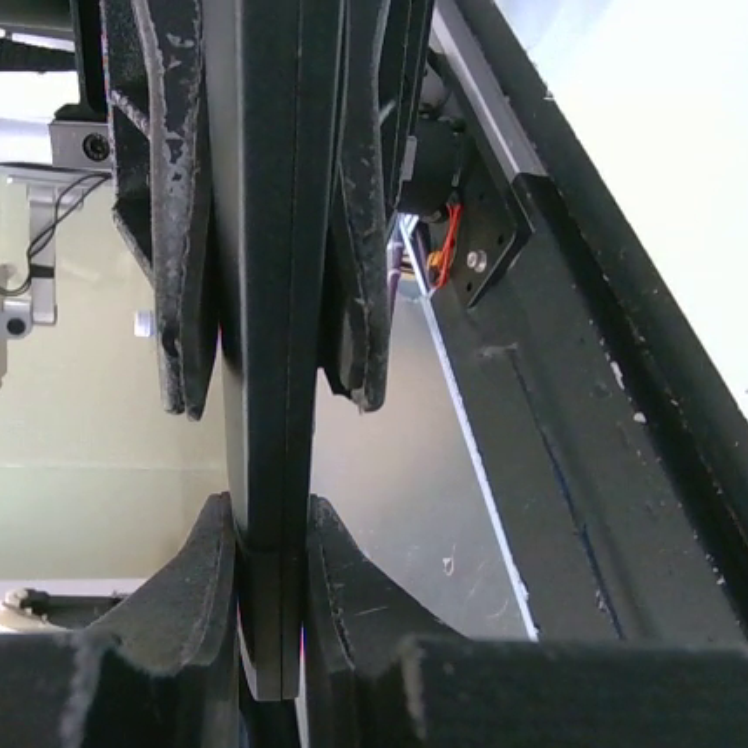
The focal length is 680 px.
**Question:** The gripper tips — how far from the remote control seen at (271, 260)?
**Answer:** 7.7 centimeters

